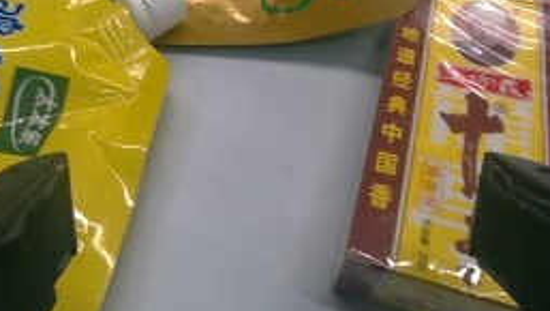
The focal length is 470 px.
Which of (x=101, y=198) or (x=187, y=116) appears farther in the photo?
(x=187, y=116)

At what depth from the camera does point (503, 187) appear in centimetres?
8.4

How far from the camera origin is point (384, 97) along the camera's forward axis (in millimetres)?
147

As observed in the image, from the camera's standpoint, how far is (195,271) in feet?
0.46

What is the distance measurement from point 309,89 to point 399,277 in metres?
0.08

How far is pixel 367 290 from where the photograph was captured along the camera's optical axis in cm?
13.1

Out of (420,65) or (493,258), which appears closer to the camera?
(493,258)

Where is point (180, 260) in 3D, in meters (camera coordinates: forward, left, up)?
(0.143, 0.029, -0.033)

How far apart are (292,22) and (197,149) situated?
0.07 m

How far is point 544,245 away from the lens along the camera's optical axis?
7.6cm

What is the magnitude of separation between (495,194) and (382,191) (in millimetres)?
45

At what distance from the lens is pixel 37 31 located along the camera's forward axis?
6.37 inches

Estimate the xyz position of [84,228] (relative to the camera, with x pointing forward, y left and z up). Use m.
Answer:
(0.134, 0.057, -0.022)

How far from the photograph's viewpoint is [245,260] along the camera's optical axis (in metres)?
0.14

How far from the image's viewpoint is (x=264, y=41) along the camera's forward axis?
0.18m

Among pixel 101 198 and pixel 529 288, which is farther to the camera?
pixel 101 198

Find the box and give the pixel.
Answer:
[465, 106]

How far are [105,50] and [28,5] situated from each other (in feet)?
0.13
